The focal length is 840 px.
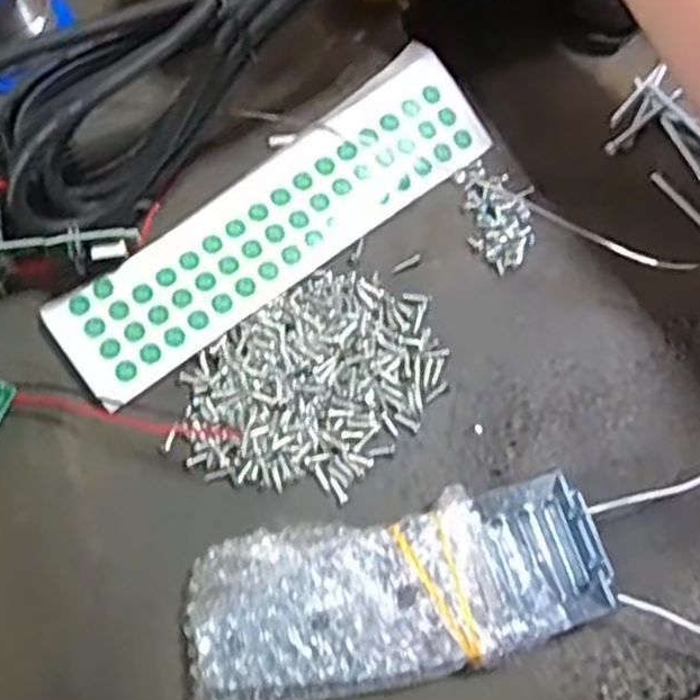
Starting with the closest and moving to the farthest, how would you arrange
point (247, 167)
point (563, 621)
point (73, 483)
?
point (563, 621) < point (73, 483) < point (247, 167)

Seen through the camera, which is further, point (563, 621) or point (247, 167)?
point (247, 167)

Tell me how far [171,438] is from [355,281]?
0.108m

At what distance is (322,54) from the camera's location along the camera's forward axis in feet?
1.405

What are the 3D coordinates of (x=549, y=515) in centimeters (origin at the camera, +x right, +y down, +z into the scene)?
(7.8, 6.5, 32.8)

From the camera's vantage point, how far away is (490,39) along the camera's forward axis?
41.3cm

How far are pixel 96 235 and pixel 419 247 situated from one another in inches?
5.74

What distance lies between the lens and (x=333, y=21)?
0.431 meters

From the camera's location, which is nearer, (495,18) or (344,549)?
(344,549)

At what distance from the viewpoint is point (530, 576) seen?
0.321 meters

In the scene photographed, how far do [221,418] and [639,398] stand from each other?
0.603ft

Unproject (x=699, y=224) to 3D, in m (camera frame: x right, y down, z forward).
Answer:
(0.163, -0.058, 0.400)

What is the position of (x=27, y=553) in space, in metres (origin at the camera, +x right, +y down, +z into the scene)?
(-0.136, 0.086, 0.347)

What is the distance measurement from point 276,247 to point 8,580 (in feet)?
0.603

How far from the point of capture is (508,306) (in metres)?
0.386

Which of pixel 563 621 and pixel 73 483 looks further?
pixel 73 483

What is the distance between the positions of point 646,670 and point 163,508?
0.686 feet

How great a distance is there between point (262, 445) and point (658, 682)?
187mm

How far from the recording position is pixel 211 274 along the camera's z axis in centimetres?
37.6

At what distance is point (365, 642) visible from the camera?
0.319 metres

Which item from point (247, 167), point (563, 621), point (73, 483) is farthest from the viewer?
point (247, 167)

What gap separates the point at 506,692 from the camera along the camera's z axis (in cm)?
33.2

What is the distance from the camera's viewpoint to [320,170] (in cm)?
39.2
